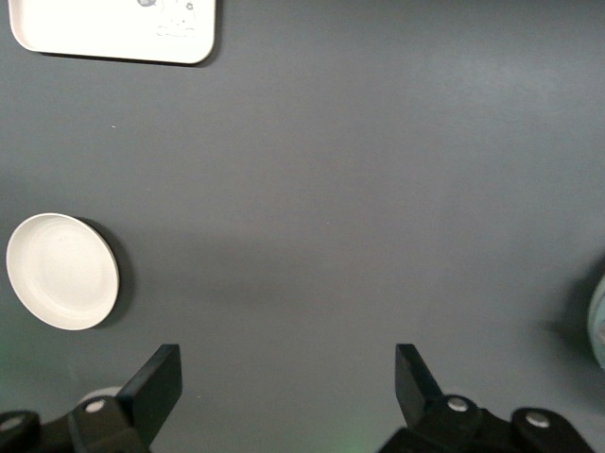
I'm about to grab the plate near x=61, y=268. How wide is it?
I'd estimate 19.6 cm.

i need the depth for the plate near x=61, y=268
The depth is 60.6 cm.

